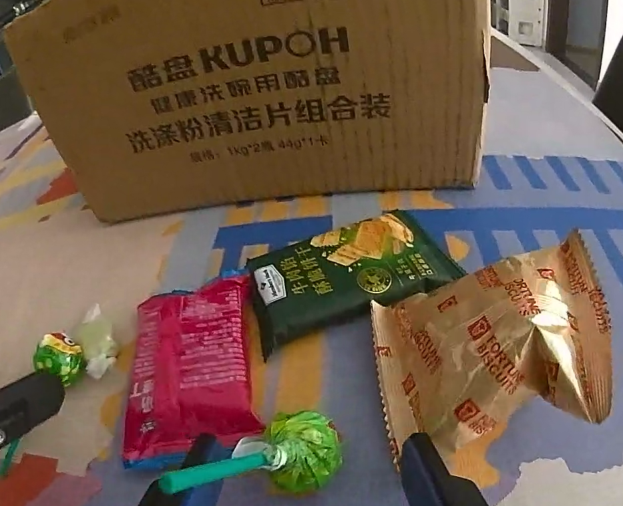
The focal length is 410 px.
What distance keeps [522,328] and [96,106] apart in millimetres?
207

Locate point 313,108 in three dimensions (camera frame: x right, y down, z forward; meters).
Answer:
(0.001, -0.067, 0.181)

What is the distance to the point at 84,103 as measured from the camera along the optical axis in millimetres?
178

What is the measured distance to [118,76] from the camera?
16.8 cm

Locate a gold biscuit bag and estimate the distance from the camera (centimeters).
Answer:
(493, 353), 10.1 centimeters

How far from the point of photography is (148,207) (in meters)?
0.23

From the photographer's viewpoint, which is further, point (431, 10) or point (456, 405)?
point (431, 10)

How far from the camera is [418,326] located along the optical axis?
0.421ft

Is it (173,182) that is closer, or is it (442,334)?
(442,334)

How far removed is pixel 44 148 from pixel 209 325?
0.44 metres

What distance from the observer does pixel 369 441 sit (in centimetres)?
12.2

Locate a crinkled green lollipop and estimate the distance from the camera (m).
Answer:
(306,452), 0.103 m

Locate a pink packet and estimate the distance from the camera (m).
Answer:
(192, 366), 0.137 m

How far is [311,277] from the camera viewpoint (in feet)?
0.54

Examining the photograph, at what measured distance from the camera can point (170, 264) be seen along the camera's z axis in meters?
0.20

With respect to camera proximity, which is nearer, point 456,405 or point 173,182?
point 456,405

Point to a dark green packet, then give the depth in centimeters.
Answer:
(353, 272), 16.4 centimeters

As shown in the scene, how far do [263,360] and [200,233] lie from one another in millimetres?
95

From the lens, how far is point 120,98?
177 mm

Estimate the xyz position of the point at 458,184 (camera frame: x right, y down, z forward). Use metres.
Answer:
(0.076, -0.038, 0.205)

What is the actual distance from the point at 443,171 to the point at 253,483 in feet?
0.55
